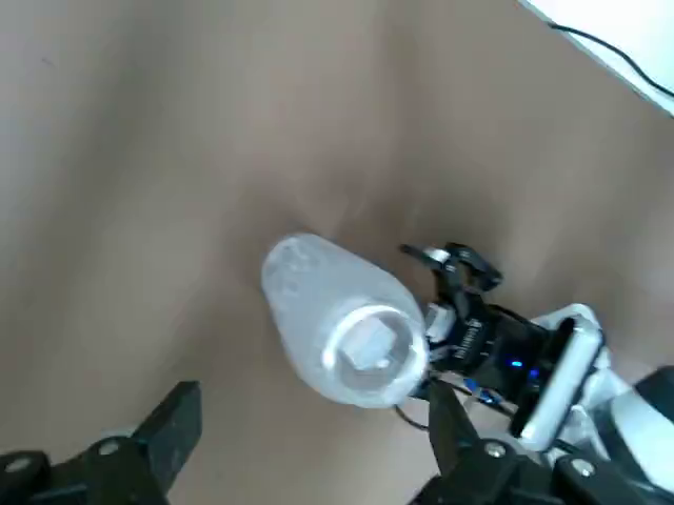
Along the approach direction, how far is the bottle past the fingertips (cm)? Tell me briefly. About 7.6 cm.
Is the bottle further left than the gripper is? No
